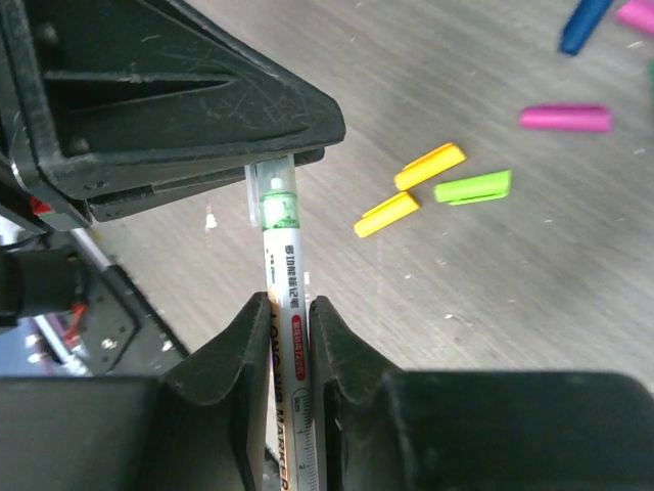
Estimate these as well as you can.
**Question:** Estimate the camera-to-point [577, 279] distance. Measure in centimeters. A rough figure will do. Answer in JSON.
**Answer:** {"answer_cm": 24}

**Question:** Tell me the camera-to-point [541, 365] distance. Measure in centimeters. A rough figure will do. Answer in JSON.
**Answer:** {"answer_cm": 25}

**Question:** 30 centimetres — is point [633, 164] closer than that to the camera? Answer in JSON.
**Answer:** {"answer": true}

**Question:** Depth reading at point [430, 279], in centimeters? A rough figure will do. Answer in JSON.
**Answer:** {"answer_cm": 28}

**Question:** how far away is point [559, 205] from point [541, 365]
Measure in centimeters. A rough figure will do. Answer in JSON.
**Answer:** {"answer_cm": 9}

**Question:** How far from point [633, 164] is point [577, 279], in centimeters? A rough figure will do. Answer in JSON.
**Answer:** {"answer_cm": 6}

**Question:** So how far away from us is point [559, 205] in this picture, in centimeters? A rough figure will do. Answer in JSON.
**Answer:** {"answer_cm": 25}

